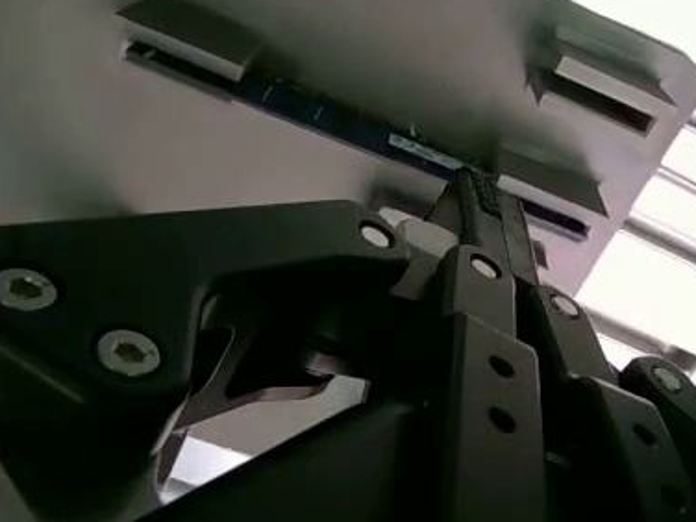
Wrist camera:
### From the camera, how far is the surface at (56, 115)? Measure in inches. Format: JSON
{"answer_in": 9.3}

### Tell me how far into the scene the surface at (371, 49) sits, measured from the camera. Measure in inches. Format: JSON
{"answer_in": 8.3}

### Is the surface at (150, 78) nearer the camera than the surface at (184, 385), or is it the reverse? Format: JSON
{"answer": "surface at (184, 385)"}

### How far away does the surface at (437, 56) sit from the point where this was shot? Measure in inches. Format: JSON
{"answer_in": 8.3}

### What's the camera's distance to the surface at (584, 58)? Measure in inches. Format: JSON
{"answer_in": 7.4}

